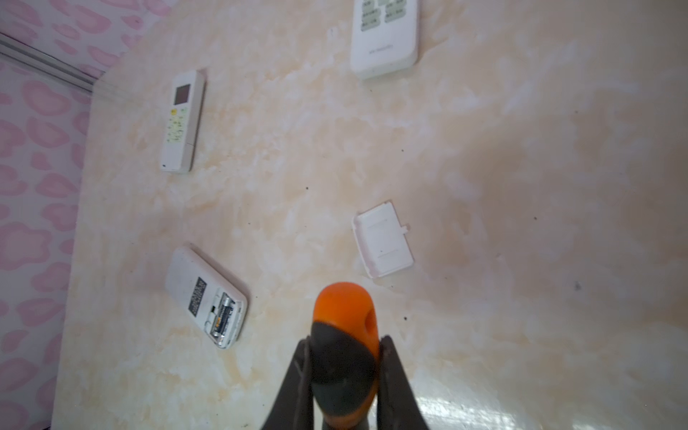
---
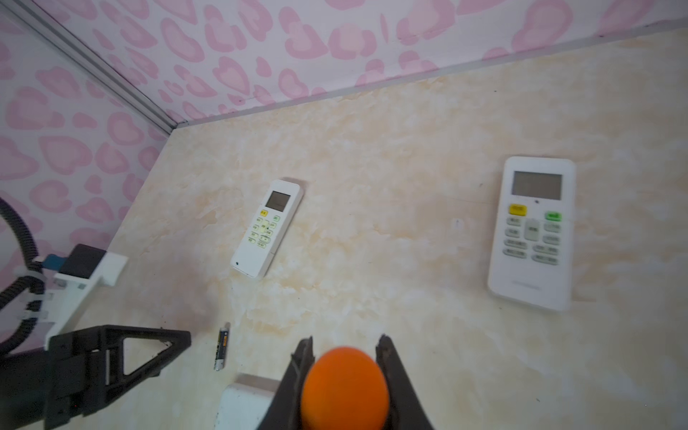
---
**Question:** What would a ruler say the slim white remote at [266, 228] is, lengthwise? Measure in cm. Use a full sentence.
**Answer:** In real life, the slim white remote at [266, 228] is about 13.3 cm long.

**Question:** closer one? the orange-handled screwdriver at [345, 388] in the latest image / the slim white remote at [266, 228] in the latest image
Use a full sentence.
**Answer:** Checking the orange-handled screwdriver at [345, 388] in the latest image against the slim white remote at [266, 228] in the latest image, the one with less depth is the orange-handled screwdriver.

